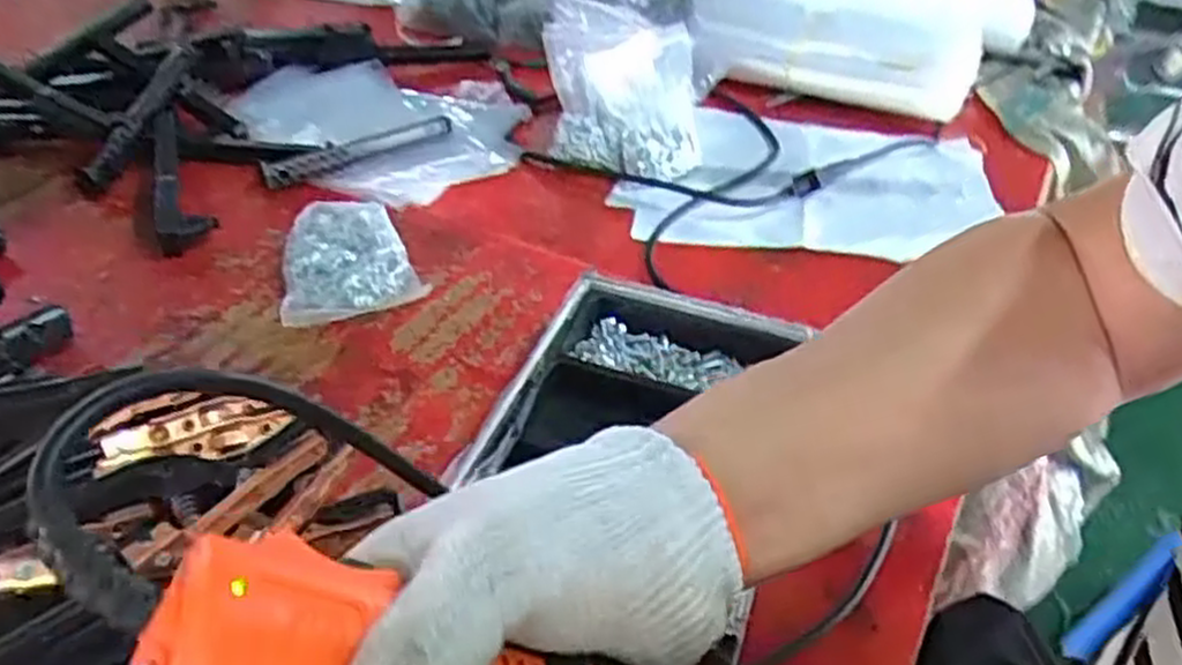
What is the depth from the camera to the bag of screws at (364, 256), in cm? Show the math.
Edges: (283, 286), (432, 286)
Physical size across the view ~ 10.5 cm
Size in the image = 432 - 283 = 149 px
Focal length ~ 890 px
Distance = focal length * physical size / size in the image = 890 * 10.5 / 149 = 62.7 cm
